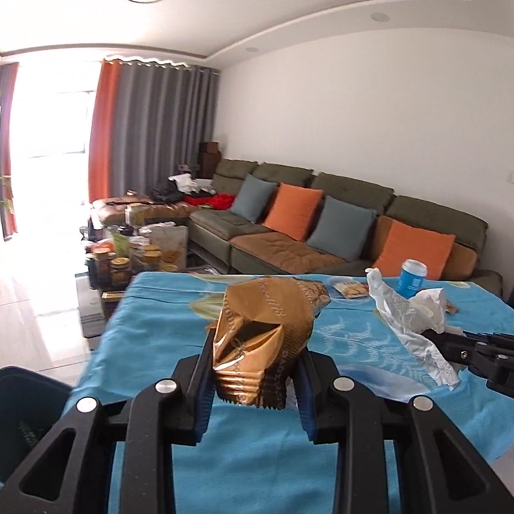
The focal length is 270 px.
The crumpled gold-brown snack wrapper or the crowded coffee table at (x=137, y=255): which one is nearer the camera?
The crumpled gold-brown snack wrapper

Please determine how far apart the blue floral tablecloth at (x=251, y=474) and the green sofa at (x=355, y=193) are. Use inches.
Roughly 74.6in

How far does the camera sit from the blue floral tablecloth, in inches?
Roughly 6.7in

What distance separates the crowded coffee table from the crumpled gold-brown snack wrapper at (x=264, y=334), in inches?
Roughly 42.7in

